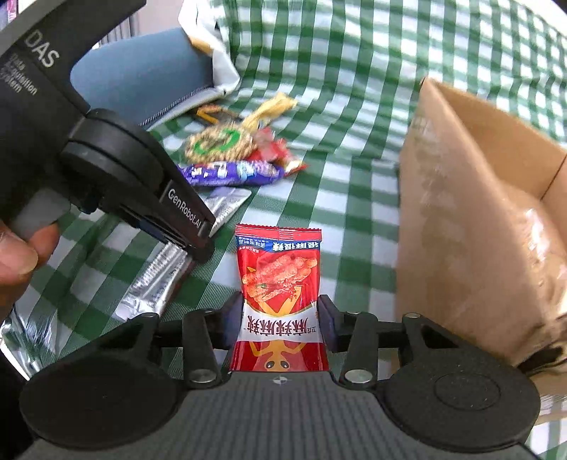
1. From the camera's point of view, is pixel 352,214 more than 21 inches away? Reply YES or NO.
NO
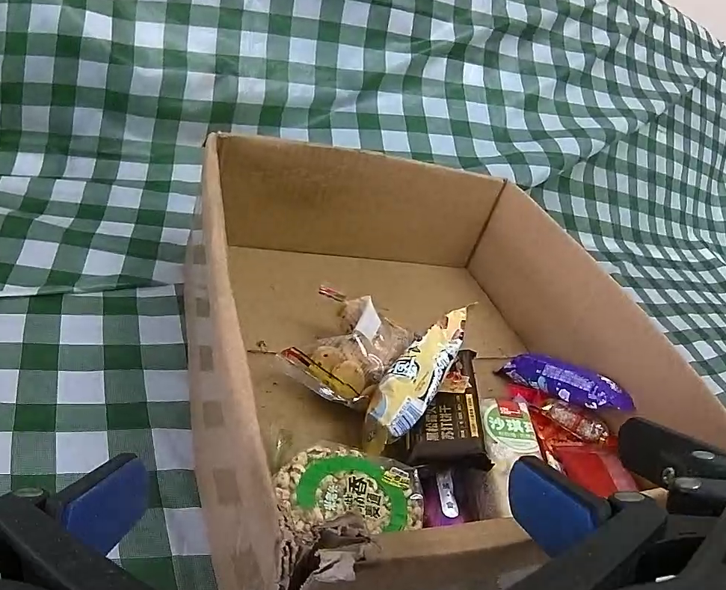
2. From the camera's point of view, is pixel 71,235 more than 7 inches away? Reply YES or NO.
YES
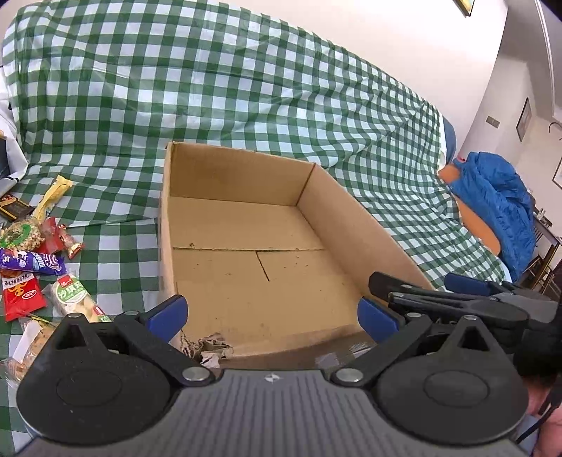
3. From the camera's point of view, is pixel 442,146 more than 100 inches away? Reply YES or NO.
NO
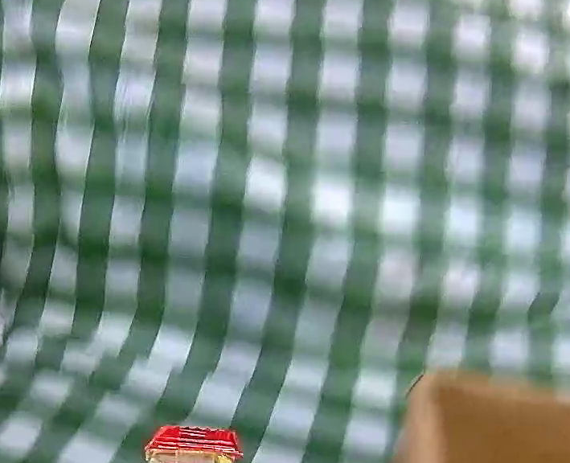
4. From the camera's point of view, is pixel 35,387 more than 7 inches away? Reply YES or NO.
YES
